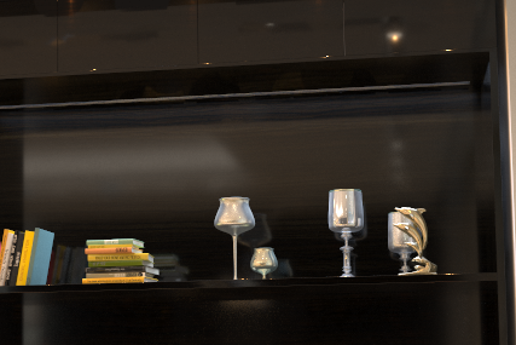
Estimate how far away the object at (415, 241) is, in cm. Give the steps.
Edges: (402, 206), (415, 273)
Actual size ~ 28.5 cm
Apparent size = sqrt((415 - 402)**2 + (273 - 206)**2) = 68 px
Focal length ~ 1070 px
Distance from the camera = focal length * actual size / apparent size = 1070 * 28.5 / 68 = 448.5 cm
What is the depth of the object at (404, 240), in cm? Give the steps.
Edges: (406, 207), (405, 273)
Actual size ~ 29.2 cm
Apparent size = sqrt((406 - 405)**2 + (273 - 207)**2) = 66 px
Distance from the camera = focal length * actual size / apparent size = 1070 * 29.2 / 66 = 473.4 cm
